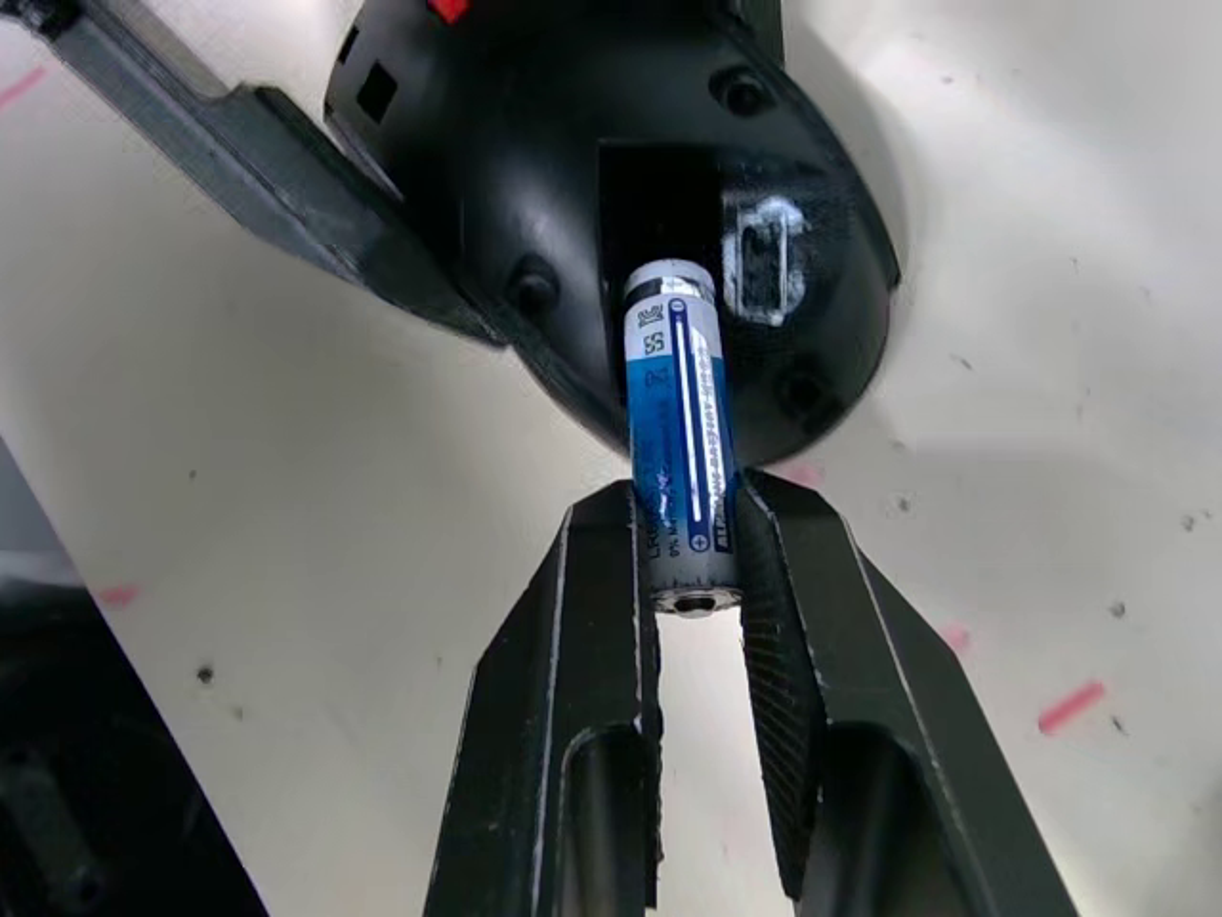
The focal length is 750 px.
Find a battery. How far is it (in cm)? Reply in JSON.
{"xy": [684, 476], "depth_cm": 9.4}
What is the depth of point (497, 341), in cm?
12.0
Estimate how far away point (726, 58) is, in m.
0.103
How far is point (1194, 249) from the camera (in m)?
0.114
